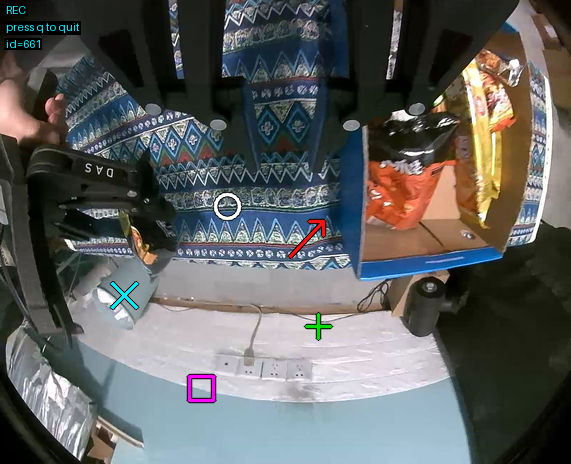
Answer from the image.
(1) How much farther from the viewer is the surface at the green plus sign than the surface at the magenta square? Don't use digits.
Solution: twenty-five centimetres
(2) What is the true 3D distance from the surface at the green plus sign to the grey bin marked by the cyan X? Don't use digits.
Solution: seventy-six centimetres
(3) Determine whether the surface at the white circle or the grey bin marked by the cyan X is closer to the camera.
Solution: the surface at the white circle
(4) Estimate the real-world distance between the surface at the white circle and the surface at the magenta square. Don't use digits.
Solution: sixty-six centimetres
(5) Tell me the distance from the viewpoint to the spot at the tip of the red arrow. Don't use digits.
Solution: twenty-eight centimetres
